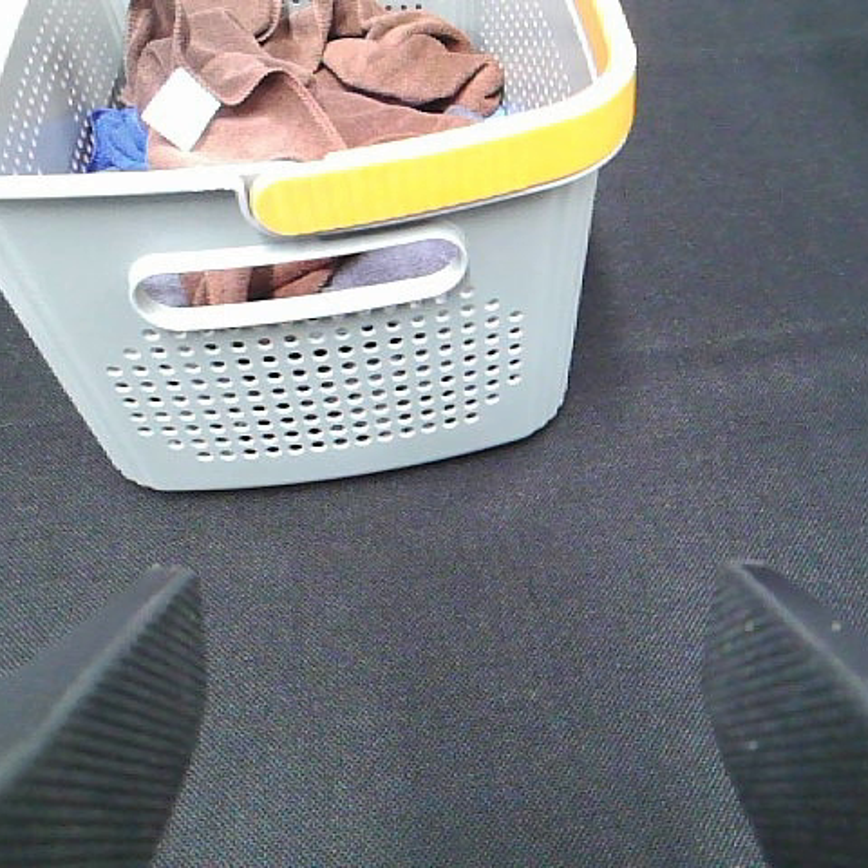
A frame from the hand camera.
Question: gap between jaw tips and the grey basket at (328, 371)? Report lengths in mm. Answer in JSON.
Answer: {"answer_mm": 259}

